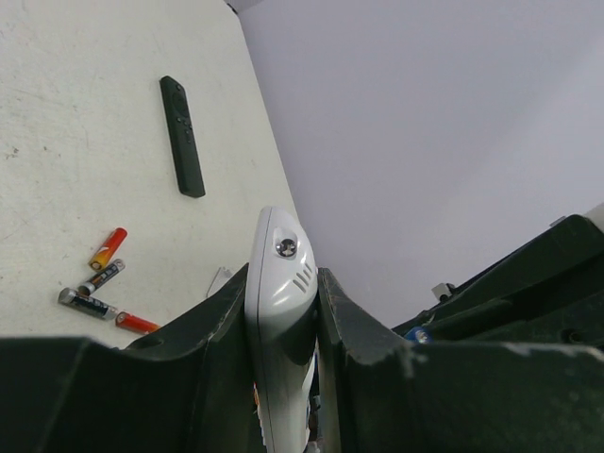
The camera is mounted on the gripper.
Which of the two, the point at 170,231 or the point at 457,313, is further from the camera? The point at 170,231.
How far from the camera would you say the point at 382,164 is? 82.0 cm.
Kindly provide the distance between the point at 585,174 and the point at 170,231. 77.2 cm.
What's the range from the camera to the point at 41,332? 22.7 cm.
